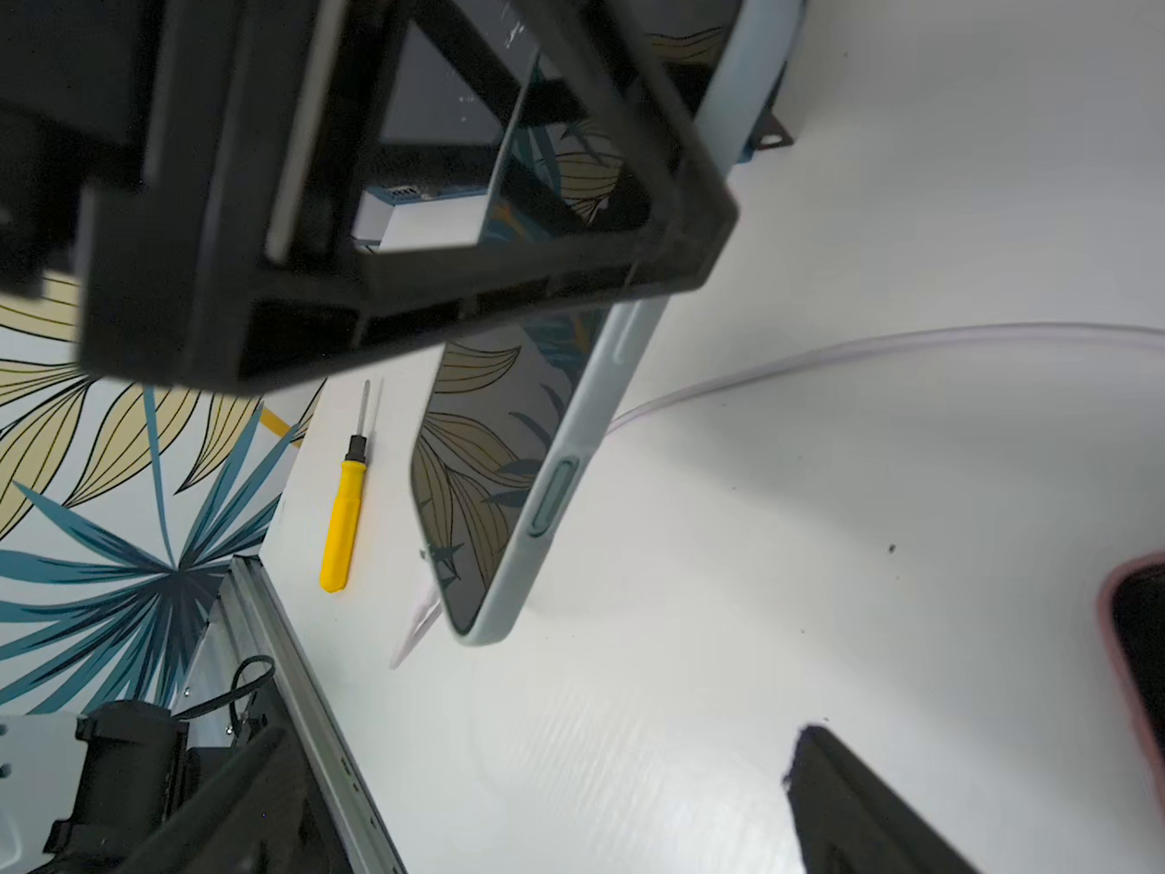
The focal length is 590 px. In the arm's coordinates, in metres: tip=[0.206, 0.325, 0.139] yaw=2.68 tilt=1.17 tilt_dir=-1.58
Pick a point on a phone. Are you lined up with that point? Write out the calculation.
Phone: pixel (528, 388)
Spot straight below the gripper: (863, 769)
Gap right in the image: about -0.009 m
Gap up in the image: about 0.072 m
Image right, in the arm's axes = (cos(yaw), sin(yaw)) = (cos(2.68), sin(2.68)) = (-0.895, 0.445)
Image up, in the arm's axes = (-sin(yaw), cos(yaw)) = (-0.445, -0.895)
Move = gap right * image right + gap up * image up = -0.009 * (-0.895, 0.445) + 0.072 * (-0.445, -0.895) = (-0.024, -0.068) m
Goal = tip + move = (0.206, 0.325) + (-0.024, -0.068) = (0.182, 0.257) m
Distance to move = sqrt((-0.024)^2 + (-0.068)^2) = 0.072 m
Lined up (within 0.02 m)? 0.072 >= 0.02, so no
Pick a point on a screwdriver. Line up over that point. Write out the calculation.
Screwdriver: pixel (342, 522)
Spot straight below the gripper: (863, 769)
Gap right in the image: about -0.337 m
Gap up in the image: about 0.155 m
Image right, in the arm's axes = (cos(yaw), sin(yaw)) = (cos(2.68), sin(2.68)) = (-0.895, 0.445)
Image up, in the arm's axes = (-sin(yaw), cos(yaw)) = (-0.445, -0.895)
Move = gap right * image right + gap up * image up = -0.337 * (-0.895, 0.445) + 0.155 * (-0.445, -0.895) = (0.233, -0.289) m
Goal = tip + move = (0.206, 0.325) + (0.233, -0.289) = (0.439, 0.036) m
Distance to move = sqrt(0.233^2 + (-0.289)^2) = 0.371 m
Lined up before the move (within 0.02 m)? 0.371 >= 0.02, so no
